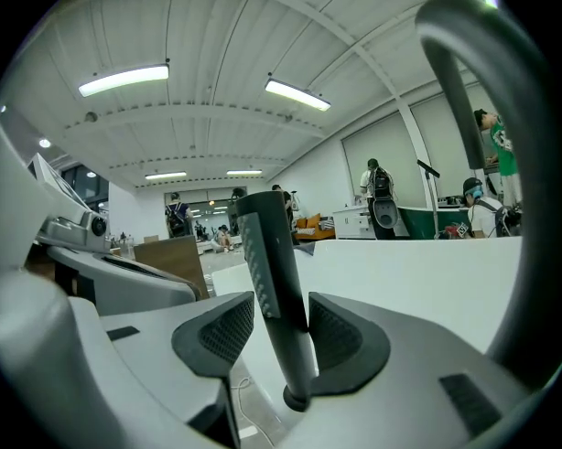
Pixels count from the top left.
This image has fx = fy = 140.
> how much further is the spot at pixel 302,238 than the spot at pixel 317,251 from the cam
10.5 ft behind.
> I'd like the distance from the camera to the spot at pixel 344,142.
Roughly 10.1 ft from the viewpoint.
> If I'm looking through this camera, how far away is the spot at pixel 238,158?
Around 13.6 ft.
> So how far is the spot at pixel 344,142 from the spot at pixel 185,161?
roughly 14.4 ft
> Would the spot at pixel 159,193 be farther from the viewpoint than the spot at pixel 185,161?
Yes.
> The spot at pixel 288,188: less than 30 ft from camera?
Yes.
